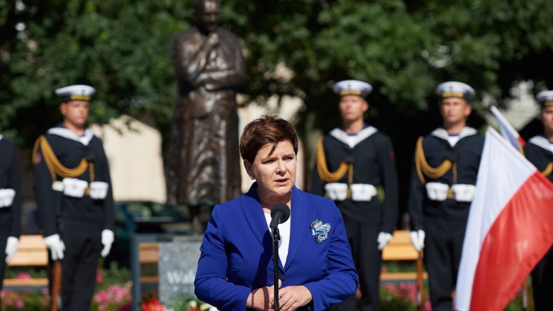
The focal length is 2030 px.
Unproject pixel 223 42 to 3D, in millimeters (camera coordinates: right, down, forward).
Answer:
(-516, -1088, 19638)

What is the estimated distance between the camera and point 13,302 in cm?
2445

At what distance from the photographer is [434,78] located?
4018 centimetres

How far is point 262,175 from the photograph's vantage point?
910 cm

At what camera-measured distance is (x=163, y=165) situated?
64.9 m

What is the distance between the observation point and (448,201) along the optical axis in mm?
18370

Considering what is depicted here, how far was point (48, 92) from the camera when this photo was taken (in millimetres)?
35974

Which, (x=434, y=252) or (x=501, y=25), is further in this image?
(x=501, y=25)

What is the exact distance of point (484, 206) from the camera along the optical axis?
1701cm

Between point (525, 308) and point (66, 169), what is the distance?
4.34 metres

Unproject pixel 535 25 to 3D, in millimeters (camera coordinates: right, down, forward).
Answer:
(4928, -2464, 38693)

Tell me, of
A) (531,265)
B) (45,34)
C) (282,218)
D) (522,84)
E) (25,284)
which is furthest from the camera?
(522,84)

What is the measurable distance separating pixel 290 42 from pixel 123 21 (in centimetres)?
349

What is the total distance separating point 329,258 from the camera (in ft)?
30.8

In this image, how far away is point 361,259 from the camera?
1857 centimetres

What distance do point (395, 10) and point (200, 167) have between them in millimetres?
20979

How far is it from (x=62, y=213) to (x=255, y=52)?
79.1 feet

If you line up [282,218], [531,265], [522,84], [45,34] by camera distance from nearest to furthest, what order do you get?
1. [282,218]
2. [531,265]
3. [45,34]
4. [522,84]

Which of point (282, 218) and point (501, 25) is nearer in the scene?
point (282, 218)

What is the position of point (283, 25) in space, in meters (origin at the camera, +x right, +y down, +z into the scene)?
(0.14, -2.56, 39.91)

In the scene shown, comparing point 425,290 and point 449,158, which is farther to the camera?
point 425,290

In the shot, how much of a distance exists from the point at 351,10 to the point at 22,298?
53.4 ft

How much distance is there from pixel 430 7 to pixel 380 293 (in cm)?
1431
